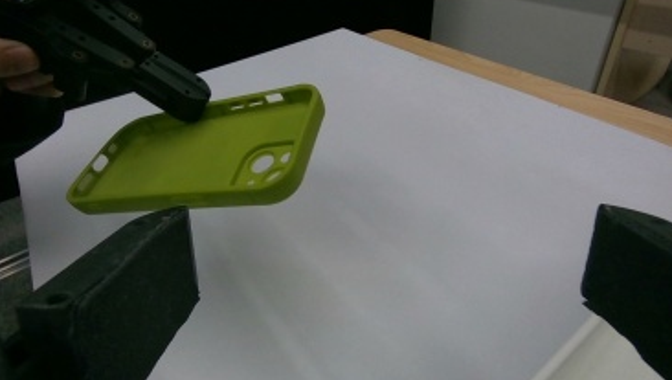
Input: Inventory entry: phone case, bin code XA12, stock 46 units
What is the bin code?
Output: XA12
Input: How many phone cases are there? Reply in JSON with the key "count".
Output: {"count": 1}
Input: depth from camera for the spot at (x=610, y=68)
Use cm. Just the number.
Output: 130.8
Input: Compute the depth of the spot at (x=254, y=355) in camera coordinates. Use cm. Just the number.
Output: 23.5
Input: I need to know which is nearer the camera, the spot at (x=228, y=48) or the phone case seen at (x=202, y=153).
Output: phone case seen at (x=202, y=153)
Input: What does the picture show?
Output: A black gripper holds a green phone case above a white surface, with two dark gripper jaws in the foreground.
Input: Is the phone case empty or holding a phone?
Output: The phone case is empty.
